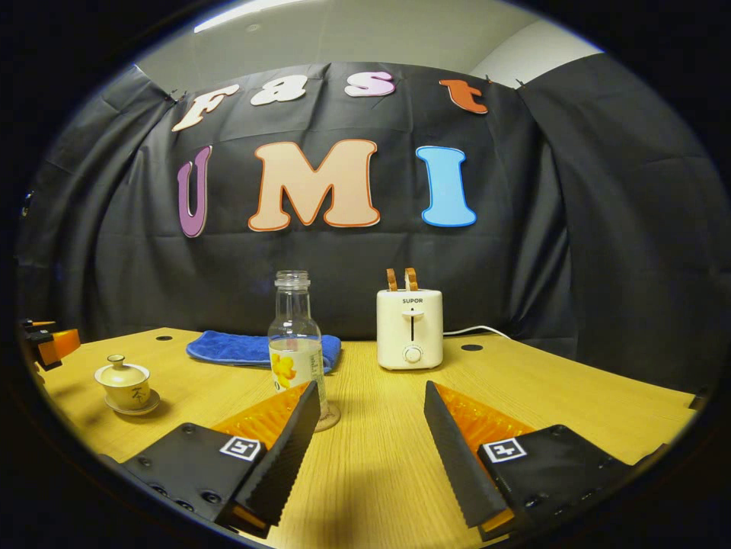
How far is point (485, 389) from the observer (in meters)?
0.298

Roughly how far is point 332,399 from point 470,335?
1.659 ft

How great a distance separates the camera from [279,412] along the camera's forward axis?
0.098 m

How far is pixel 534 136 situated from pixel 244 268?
1147 millimetres

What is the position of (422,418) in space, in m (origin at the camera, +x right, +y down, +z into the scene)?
(0.066, 0.195, 0.241)

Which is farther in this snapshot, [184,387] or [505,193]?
[505,193]

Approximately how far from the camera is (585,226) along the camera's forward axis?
520mm

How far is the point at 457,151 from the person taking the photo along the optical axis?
0.651 m

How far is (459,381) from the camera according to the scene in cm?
34.2

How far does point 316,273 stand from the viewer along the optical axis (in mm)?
645

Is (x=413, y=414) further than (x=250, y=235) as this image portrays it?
No

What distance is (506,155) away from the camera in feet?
2.116

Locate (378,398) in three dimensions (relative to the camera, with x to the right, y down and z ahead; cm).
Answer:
(1.6, 19.9, 30.6)

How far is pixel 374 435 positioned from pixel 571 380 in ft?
1.065

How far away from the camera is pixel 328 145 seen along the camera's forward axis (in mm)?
655

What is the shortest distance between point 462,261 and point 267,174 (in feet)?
2.108

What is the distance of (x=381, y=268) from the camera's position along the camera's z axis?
644mm

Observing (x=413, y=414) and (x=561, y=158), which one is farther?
(x=561, y=158)

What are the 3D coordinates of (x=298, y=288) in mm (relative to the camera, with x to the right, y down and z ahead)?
(-69, 16, 243)

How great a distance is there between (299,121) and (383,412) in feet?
3.002

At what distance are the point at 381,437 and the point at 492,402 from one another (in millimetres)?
159
